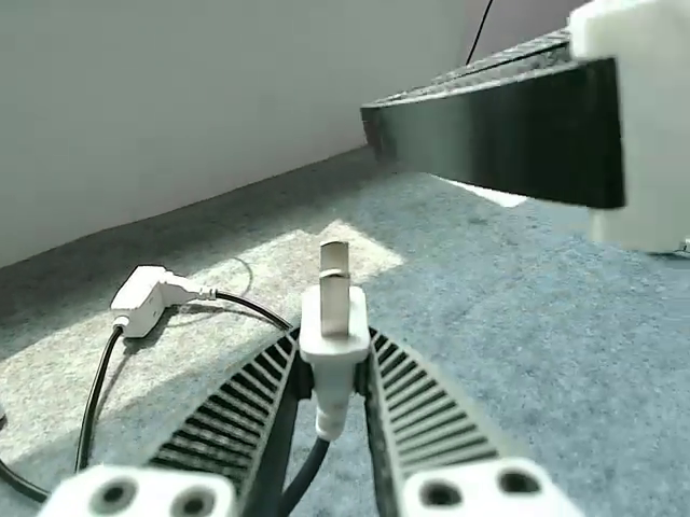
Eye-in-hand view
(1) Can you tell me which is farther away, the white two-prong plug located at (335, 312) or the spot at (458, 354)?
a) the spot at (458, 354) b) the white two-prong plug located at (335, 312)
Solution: a) the spot at (458, 354)
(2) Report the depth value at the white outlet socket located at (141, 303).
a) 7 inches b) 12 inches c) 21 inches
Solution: b) 12 inches
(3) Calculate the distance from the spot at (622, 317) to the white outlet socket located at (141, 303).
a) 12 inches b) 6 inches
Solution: a) 12 inches
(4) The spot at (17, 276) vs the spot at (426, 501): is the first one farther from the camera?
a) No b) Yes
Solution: b) Yes
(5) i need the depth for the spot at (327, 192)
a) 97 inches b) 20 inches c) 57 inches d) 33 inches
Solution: b) 20 inches
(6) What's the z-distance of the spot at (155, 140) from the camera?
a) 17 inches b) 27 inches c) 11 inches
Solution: a) 17 inches
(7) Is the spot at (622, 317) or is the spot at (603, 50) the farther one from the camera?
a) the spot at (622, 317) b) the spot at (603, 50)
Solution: a) the spot at (622, 317)
